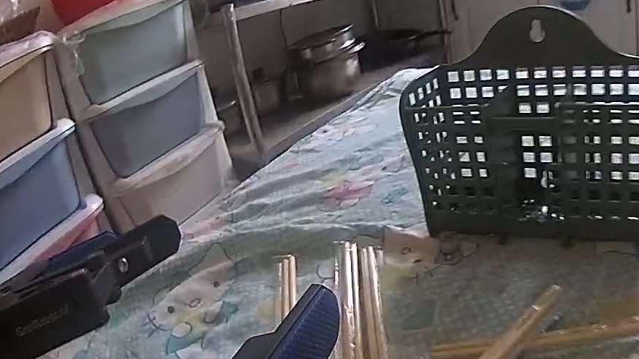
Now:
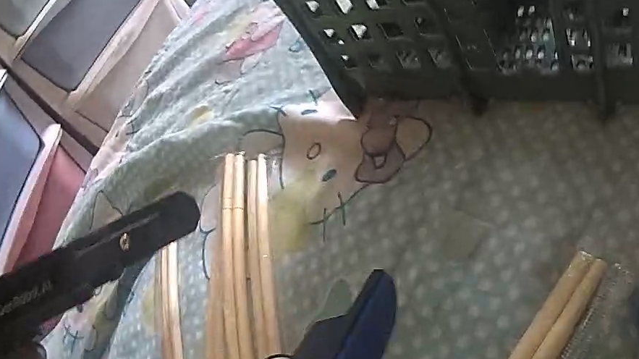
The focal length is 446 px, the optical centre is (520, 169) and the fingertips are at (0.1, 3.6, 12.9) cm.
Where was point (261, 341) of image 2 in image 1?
[371, 325]
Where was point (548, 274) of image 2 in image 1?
[537, 297]
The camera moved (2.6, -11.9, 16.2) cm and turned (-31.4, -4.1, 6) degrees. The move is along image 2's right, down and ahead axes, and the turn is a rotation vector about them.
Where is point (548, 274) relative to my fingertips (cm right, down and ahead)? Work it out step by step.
In image 1: (537, 297)
Lens distortion: small
Corrected for the turn = (537, 297) rotated by (31.4, 4.1, -6) degrees = (570, 42)
Disparity in y = 42 - 274 = -232 px
Pixels from centre = 42 - 169 = -127 px
Depth = (focal length * move down - pixels from centre * move ahead) / disparity = (446 * (-11.9) - (-127) * 16.2) / (-232) = (-5307.4 - (-2057.4)) / (-232) = -3250 / (-232) = 14.0 cm
Right of the camera = (x - centre x) * depth / focal length = (548 - 520) * 14.0 / 446 = 0.9 cm
Down from the camera = (y - centre y) * depth / focal length = (274 - 169) * 14.0 / 446 = 3.3 cm
From the fingertips = (right, down, depth) - fingertips = (0.9, 3.3, 14.0) - (0.1, 3.6, 12.9) = (0.8, -0.3, 1.1) cm
Would closing now pinch that exact spot? maybe
